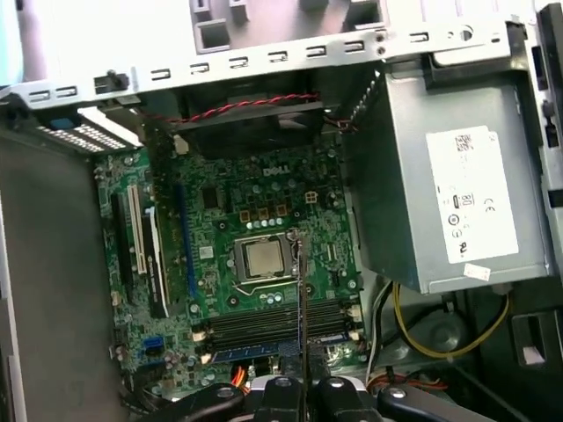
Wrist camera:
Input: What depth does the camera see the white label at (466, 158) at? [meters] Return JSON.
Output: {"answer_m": 0.207}
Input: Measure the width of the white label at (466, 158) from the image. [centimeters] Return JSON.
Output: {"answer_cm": 4.3}
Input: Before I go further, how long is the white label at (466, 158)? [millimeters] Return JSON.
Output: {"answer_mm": 77}
